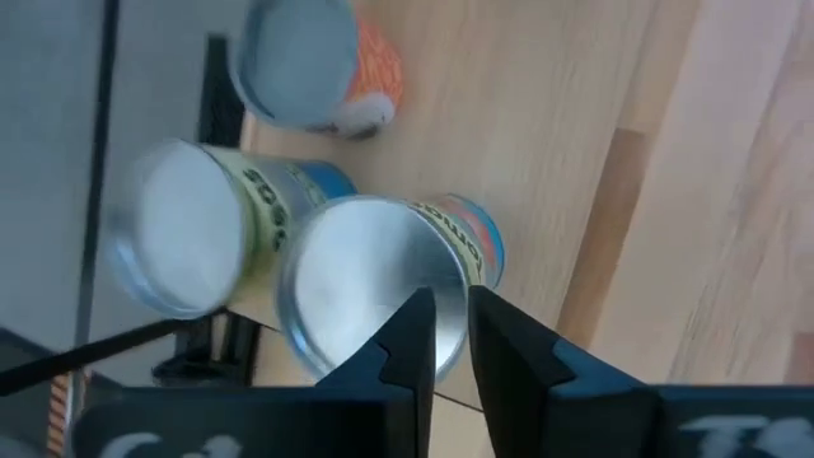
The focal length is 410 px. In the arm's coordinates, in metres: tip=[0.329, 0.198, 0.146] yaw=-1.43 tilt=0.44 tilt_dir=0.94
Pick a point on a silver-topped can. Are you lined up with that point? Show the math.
Silver-topped can: pixel (369, 290)
Where the gripper would land: (482, 276)
Error right in the picture ≈ -0.029 m
Error up in the picture ≈ 0.000 m
Picture right, in the arm's axes = (cos(yaw), sin(yaw)) = (cos(-1.43), sin(-1.43)) = (0.140, -0.990)
Picture up, in the arm's axes = (-sin(yaw), cos(yaw)) = (0.990, 0.140)
Move = error right × picture right + error up × picture up = -0.029 × (0.140, -0.990) + 0.000 × (0.990, 0.140) = (-0.004, 0.029) m
Goal = tip + move = (0.329, 0.198) + (-0.004, 0.029) = (0.325, 0.227) m
Length of the move = √((-0.004)² + 0.029²) = 0.029 m
Lined up (within 0.02 m)? 0.029 ≥ 0.02, so no
